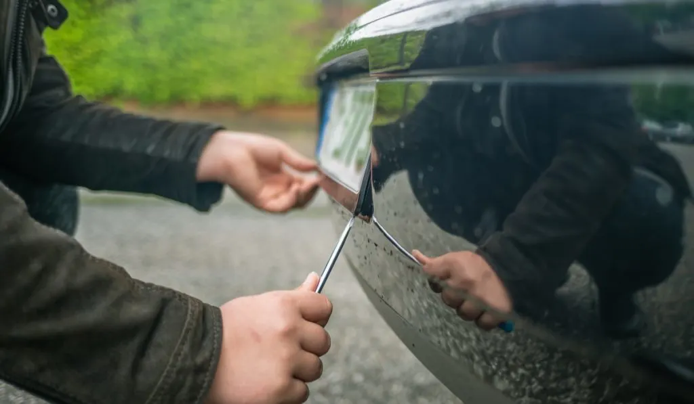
Say the depth of the license plate at 346,133. Use a full sentence.
In camera coordinates, the license plate at 346,133 has a depth of 0.973 metres.

In three-dimensional space, how far apart are the screwdriver shaft at 335,255 and the license plate at 346,133? Use a full sentence.
Going straight from the screwdriver shaft at 335,255 to the license plate at 346,133 covers 0.232 metres.

Please compute the straight-line distance between pixel 131,182 and pixel 47,78. Use a full sentence.
The distance from pixel 131,182 to pixel 47,78 is 0.172 metres.

camera-to-pixel 21,169 minus camera-to-pixel 654,84? Use a full sentence.
Depth-wise, pixel 21,169 exceeds pixel 654,84 by 0.557 metres.

Say the depth of the screwdriver shaft at 335,255. Use a full sentence.
The screwdriver shaft at 335,255 has a depth from the camera of 0.780 metres.

